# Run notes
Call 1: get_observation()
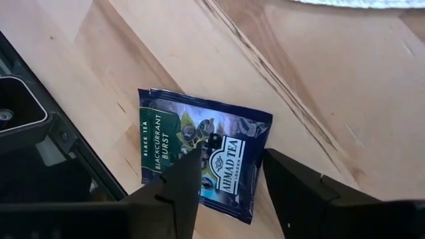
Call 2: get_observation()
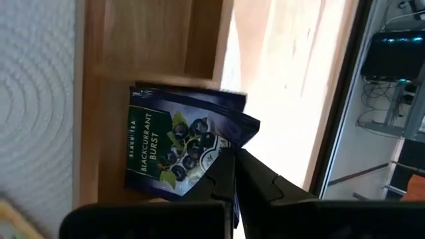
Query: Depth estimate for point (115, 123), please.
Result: 14.6 cm.
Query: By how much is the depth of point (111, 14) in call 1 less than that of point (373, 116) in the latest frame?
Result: 244.3 cm.
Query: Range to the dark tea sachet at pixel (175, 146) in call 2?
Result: 12.8 cm.
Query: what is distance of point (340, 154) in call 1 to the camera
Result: 8.7 cm.
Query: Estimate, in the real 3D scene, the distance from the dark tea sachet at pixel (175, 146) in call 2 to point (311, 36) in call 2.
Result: 23.7 cm.
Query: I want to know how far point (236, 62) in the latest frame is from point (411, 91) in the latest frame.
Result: 282.7 cm.
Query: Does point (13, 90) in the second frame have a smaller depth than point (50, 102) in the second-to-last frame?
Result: Yep.
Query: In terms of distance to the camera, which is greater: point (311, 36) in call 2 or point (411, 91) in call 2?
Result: Point (411, 91) in call 2.
